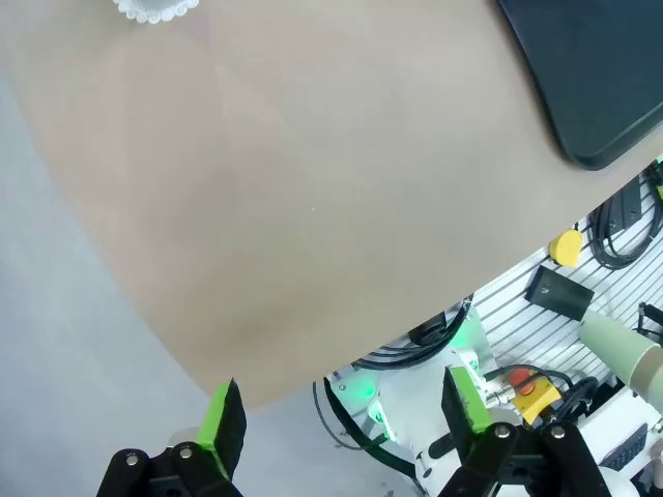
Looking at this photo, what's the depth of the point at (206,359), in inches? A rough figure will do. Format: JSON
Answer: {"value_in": 13}
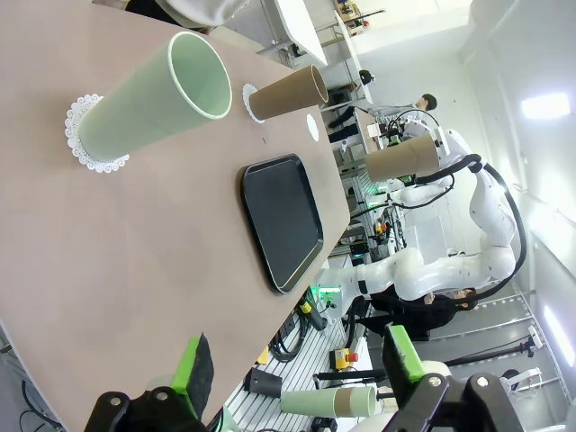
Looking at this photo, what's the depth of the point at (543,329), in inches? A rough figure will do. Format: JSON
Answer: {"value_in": 105}
